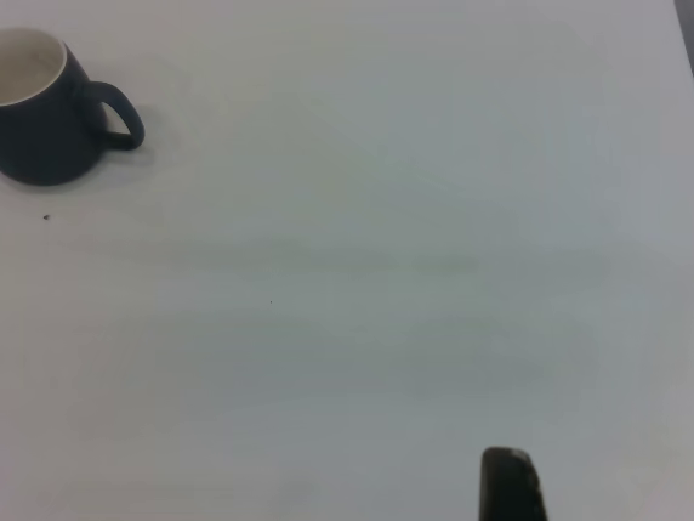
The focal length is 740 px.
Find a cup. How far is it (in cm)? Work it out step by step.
Position in the image: (55, 136)
Endpoints: (72, 54), (72, 179)
Apparent size = 179 - 54 = 125 px
True size ~ 9.5 cm
Depth = focal length * true size / apparent size = 740 * 9.5 / 125 = 56.2 cm
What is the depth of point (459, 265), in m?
0.533
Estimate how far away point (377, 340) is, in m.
0.506
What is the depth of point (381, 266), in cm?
53.2
